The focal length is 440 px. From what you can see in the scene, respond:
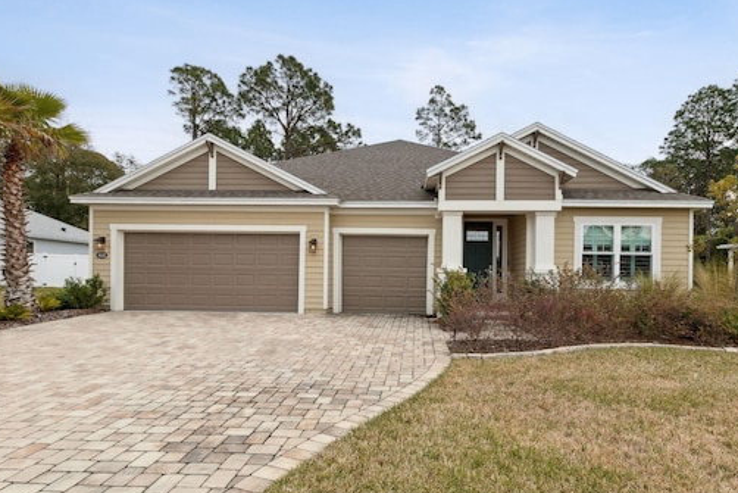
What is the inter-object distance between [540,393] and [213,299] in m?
9.78

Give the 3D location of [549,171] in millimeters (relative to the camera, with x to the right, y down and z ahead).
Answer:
(4553, -1881, 10832)

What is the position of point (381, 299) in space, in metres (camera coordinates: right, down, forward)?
(0.38, 1.50, 12.26)

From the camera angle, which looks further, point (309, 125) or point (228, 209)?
point (309, 125)

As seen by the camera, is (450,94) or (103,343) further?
(450,94)

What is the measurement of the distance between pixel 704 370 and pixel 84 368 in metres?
8.34

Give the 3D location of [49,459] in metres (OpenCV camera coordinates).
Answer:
(-2.31, 1.55, 3.30)

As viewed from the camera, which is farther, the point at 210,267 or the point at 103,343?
the point at 210,267

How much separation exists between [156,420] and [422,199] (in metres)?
9.17

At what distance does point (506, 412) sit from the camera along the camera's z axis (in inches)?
160

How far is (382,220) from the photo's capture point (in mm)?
12217

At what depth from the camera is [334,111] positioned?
3048 centimetres

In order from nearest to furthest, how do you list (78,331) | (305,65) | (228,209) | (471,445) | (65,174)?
(471,445), (78,331), (228,209), (305,65), (65,174)

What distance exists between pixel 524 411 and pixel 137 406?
3.83m

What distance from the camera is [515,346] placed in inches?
273

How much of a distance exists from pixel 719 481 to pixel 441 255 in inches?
359

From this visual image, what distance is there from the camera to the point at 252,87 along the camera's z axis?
29.9 m

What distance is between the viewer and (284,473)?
9.82ft

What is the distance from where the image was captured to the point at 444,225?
11.2 meters

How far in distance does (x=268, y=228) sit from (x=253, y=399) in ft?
25.9

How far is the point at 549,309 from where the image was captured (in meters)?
6.95

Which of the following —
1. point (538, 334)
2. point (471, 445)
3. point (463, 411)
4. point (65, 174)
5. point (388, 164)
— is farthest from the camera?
point (65, 174)

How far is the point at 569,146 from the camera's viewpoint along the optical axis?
41.2 ft
